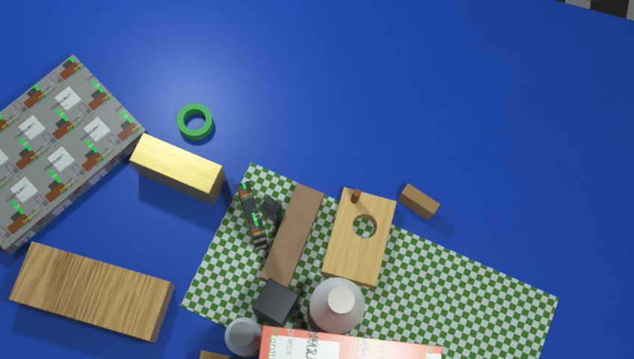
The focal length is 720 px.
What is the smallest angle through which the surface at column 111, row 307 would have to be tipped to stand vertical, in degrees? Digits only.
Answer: 90
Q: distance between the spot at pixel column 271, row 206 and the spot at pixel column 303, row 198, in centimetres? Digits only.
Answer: 5
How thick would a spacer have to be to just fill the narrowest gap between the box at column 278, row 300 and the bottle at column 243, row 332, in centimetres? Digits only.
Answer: 1
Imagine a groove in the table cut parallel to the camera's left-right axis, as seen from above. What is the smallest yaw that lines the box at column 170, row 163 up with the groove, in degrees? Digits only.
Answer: 23
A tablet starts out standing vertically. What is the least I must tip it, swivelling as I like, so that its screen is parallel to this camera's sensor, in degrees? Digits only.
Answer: 74
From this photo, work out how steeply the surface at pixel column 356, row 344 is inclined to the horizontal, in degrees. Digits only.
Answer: 0
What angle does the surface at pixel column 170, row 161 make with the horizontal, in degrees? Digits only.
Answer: 0
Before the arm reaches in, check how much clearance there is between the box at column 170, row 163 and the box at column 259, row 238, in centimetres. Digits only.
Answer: 3
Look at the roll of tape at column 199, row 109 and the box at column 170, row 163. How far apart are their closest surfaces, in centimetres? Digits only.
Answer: 3
